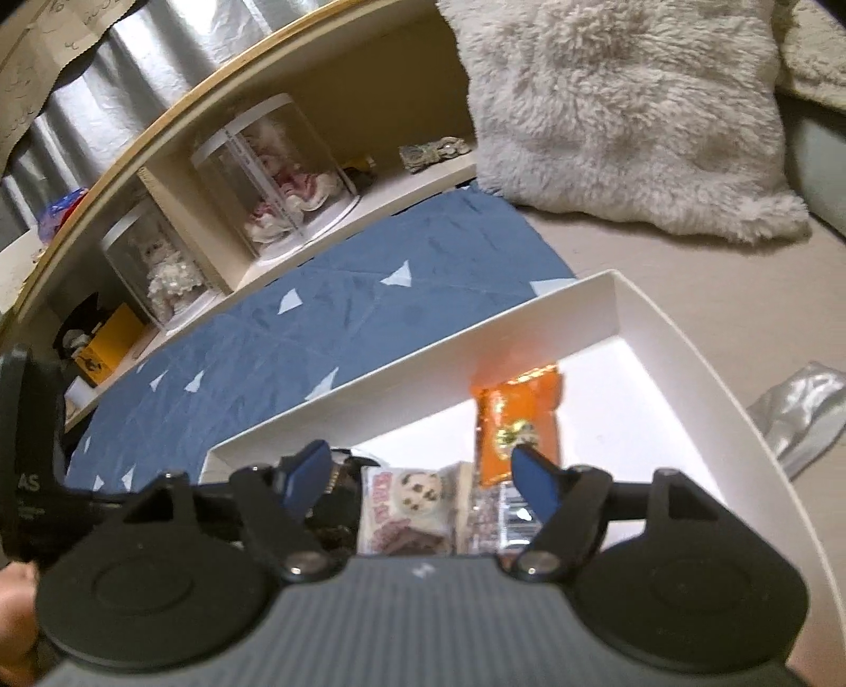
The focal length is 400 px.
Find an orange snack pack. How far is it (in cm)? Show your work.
Position in the image: (515, 411)
Opposite edges: (478, 428), (556, 423)
Apparent size = √((556 - 478)² + (428 - 423)²) = 78 px
Physical size ≈ 4.3 cm
Distance = focal length · physical size / apparent size = 400 · 4.3 / 78 = 22.1 cm
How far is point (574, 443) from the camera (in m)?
0.206
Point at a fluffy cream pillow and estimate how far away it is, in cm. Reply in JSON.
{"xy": [624, 110], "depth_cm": 23.4}
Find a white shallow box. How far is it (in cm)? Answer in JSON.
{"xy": [644, 404], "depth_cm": 20.0}
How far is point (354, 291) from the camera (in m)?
0.403
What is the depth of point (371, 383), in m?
0.250
